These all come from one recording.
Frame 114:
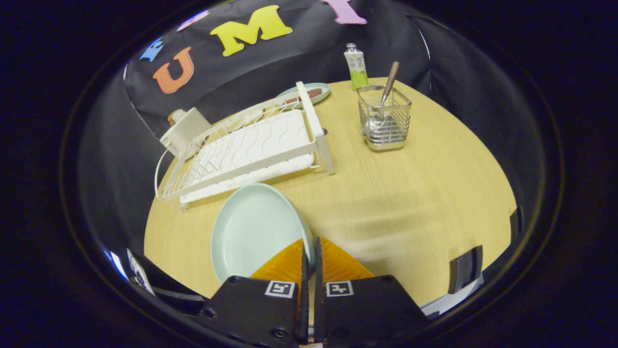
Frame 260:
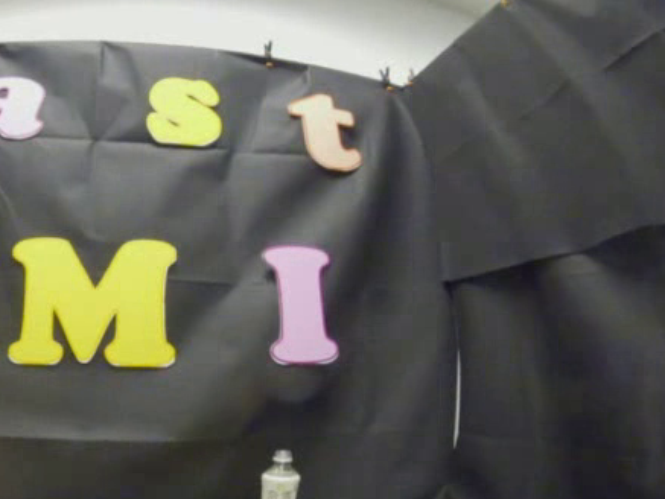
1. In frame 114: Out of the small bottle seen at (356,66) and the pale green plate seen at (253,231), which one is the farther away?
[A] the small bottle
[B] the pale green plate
[A] the small bottle
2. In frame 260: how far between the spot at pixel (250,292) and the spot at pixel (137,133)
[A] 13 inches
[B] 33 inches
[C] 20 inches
[C] 20 inches
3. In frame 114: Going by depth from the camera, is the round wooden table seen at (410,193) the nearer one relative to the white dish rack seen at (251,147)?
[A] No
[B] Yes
[B] Yes
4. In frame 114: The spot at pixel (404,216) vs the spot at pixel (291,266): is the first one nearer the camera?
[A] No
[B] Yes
[A] No
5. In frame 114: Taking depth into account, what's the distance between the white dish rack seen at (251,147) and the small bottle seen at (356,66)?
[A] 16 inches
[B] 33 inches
[A] 16 inches
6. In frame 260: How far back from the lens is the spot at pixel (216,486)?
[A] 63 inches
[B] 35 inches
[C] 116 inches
[B] 35 inches
